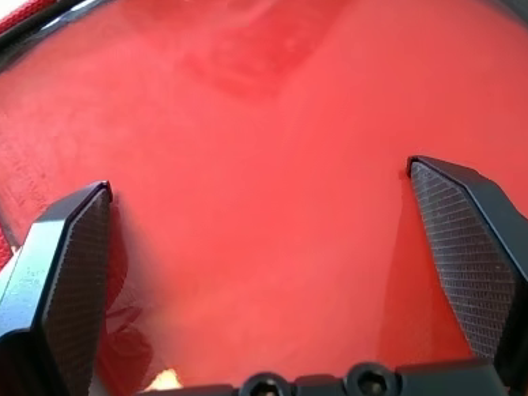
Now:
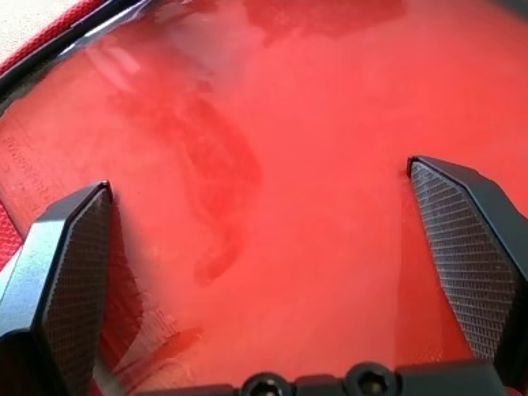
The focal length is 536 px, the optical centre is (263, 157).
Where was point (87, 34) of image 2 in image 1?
[73, 9]
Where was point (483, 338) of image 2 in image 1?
on the gripper
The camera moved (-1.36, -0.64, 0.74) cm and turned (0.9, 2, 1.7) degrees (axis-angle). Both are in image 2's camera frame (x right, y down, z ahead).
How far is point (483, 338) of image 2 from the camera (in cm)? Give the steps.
In image 1: it moves with the camera, so can't triangulate
Depth ~ 9.5 cm
